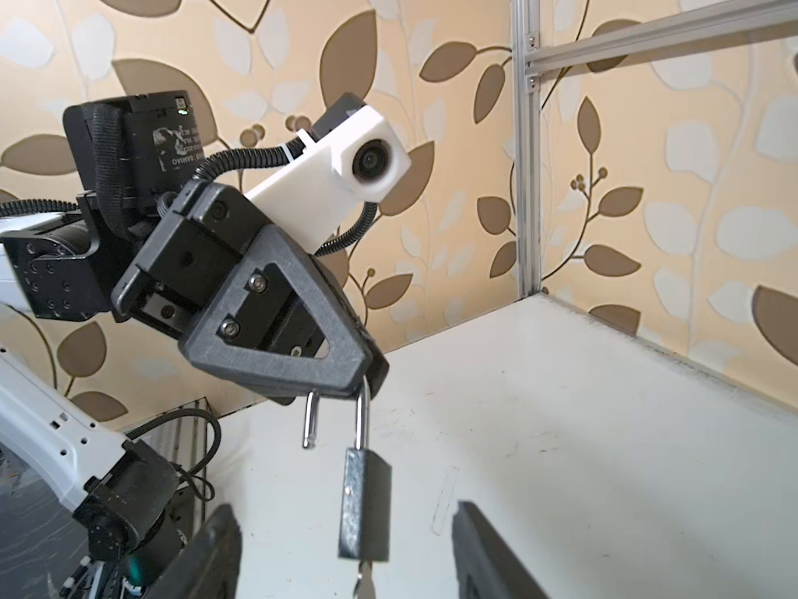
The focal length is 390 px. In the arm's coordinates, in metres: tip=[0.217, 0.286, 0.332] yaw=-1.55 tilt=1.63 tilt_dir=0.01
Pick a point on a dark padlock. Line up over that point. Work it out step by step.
Dark padlock: at (365, 506)
Going straight down, the gripper lands: below the image
Offset right in the image ≈ 0.003 m
Offset up in the image ≈ 0.016 m
Image right, in the arm's axes = (cos(yaw), sin(yaw)) = (cos(-1.55), sin(-1.55)) = (0.021, -1.000)
Image up, in the arm's axes = (-sin(yaw), cos(yaw)) = (1.000, 0.021)
Move = offset right * image right + offset up * image up = 0.003 * (0.021, -1.000) + 0.016 * (1.000, 0.021) = (0.016, -0.003) m
New position = tip + move = (0.217, 0.286) + (0.016, -0.003) = (0.233, 0.283) m
Distance to move = sqrt(0.016^2 + (-0.003)^2) = 0.016 m
Already lined up (within 0.02 m)? 0.016 < 0.02, so yes
